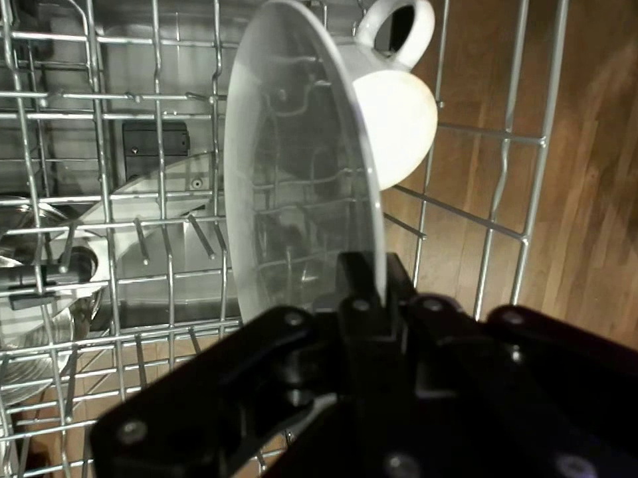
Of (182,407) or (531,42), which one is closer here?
(182,407)

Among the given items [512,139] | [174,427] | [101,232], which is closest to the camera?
[174,427]

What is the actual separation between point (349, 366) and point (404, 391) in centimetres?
1.2

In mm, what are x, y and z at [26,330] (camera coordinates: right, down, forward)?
(-225, 70, 360)

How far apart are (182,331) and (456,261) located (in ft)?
3.274

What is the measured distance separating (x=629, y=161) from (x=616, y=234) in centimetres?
20.8

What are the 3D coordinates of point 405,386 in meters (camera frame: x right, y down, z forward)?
(0.016, 0.027, 0.091)

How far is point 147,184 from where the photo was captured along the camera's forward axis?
0.376 metres

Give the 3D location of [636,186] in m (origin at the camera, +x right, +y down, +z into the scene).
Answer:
(0.868, -0.145, 1.407)

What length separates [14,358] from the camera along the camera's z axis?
1.083 ft

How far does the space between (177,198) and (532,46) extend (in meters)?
1.046

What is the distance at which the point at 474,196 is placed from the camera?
1.209m

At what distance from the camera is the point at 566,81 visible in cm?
121.3

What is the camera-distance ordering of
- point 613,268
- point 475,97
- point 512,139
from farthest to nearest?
point 613,268 > point 475,97 > point 512,139

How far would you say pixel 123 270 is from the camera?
38.2 centimetres

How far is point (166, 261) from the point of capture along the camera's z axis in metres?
0.394

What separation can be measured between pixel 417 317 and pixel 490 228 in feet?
0.747

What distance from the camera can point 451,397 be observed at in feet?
0.327

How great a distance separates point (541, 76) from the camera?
118.1cm

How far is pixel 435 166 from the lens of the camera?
45.35 inches

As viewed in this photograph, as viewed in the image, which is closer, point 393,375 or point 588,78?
point 393,375

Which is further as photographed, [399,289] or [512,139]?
[512,139]

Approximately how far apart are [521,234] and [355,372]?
0.811ft
